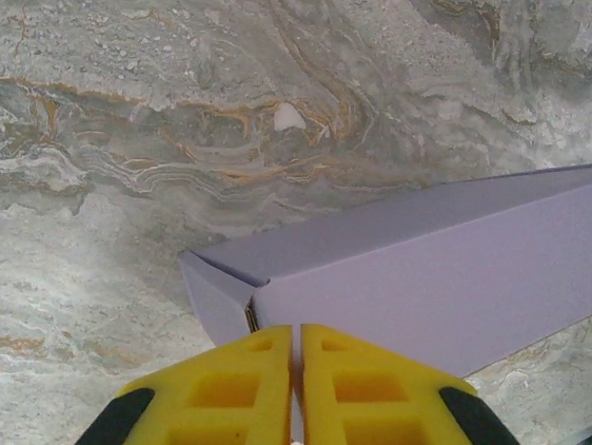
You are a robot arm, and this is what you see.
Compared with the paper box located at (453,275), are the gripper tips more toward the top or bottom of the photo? Bottom.
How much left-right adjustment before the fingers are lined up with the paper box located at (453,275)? 2.0 in right.
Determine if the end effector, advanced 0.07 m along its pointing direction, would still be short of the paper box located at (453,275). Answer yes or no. No.
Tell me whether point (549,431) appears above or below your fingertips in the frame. Below.
